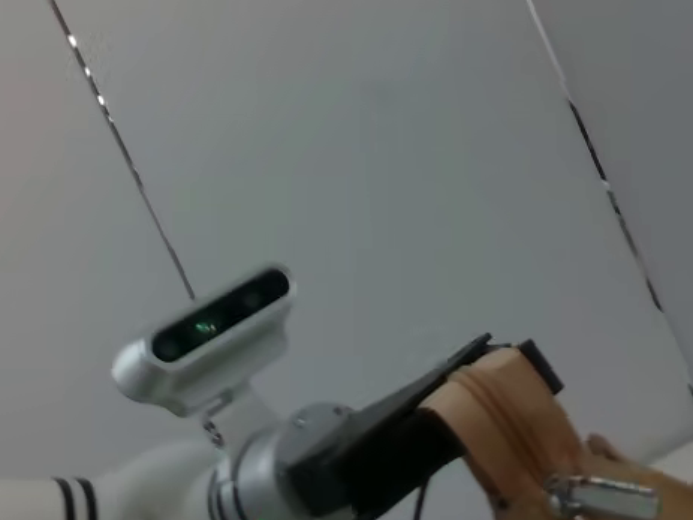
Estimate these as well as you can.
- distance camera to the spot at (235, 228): 0.832 m
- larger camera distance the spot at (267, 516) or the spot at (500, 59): the spot at (500, 59)
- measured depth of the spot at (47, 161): 0.806 m
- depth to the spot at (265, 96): 0.837 m
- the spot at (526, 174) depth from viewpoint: 0.876 m
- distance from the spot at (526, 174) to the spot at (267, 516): 0.544 m
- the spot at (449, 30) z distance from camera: 0.864 m
